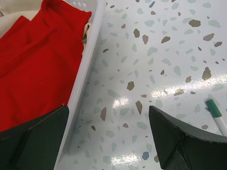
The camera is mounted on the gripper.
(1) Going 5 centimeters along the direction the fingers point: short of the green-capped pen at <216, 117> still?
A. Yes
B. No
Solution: B. No
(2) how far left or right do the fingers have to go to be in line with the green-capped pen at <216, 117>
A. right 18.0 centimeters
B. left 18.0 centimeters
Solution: A. right 18.0 centimeters
